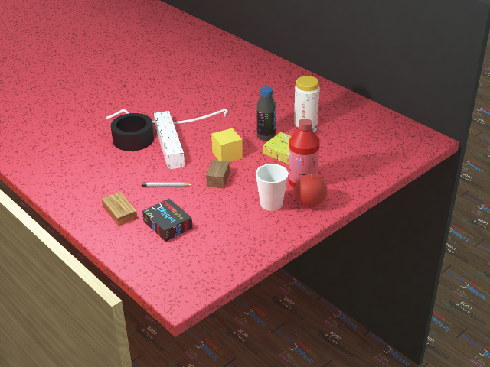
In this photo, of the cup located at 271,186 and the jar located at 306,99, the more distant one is the jar.
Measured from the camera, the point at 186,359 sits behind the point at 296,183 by 76cm.
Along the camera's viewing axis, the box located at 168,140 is 182cm out.
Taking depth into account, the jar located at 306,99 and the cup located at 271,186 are 35cm apart.
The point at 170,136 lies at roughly 183cm from the camera.
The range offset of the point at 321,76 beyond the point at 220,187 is 43cm.
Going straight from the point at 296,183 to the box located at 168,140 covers 36cm.
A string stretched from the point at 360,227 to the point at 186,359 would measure 71cm.
